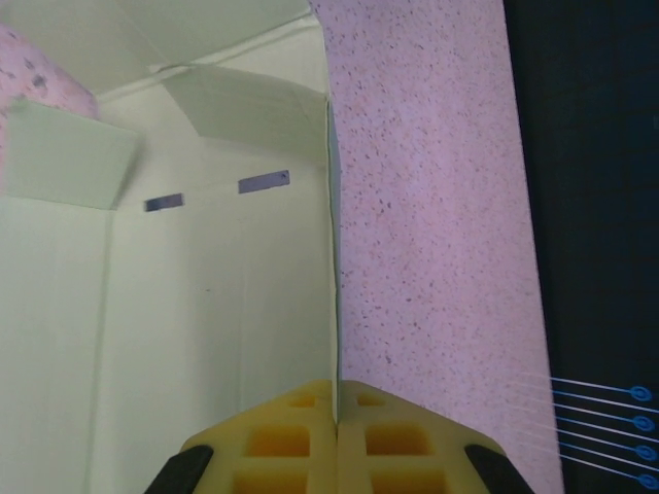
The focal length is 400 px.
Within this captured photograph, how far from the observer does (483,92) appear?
0.40 m

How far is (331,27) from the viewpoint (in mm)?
255

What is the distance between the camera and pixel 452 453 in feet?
0.20

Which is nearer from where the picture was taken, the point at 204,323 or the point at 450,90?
the point at 204,323

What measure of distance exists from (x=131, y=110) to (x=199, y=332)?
97 millimetres

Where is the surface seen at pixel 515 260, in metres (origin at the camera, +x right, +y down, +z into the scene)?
(0.199, 0.011, 0.434)

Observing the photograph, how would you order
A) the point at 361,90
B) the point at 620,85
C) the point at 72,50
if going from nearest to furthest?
the point at 72,50
the point at 361,90
the point at 620,85

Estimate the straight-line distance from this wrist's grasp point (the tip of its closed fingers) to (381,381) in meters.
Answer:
0.20

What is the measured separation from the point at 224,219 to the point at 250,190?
0.050ft

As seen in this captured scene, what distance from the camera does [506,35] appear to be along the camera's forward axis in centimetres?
43.7

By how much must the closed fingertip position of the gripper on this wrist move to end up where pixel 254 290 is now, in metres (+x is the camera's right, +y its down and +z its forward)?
(-0.030, -0.020, 0.057)

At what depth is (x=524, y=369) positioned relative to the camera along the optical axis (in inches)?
17.40

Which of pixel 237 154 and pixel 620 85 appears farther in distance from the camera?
pixel 620 85

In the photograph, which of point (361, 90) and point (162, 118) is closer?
point (162, 118)

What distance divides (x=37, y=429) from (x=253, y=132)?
0.439 feet

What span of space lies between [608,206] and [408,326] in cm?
29.3

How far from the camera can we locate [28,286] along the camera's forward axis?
141mm

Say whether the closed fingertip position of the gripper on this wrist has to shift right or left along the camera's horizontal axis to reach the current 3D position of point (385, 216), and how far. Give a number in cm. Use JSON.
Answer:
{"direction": "right", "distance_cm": 3.7}

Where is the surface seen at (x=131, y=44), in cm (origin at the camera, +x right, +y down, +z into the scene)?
(-7.6, -7.8, 15.1)

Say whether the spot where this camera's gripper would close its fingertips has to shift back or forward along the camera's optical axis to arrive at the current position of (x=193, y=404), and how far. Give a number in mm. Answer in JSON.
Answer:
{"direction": "forward", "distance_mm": 60}

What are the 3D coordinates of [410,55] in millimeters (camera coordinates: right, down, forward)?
(62, -153, 312)

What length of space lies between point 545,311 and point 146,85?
504 millimetres

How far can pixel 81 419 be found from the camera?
0.15 m

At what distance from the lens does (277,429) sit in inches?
2.80

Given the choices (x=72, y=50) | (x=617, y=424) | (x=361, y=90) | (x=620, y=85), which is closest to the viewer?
(x=72, y=50)

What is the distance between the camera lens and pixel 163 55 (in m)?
0.16

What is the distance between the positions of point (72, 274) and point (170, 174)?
0.05 m
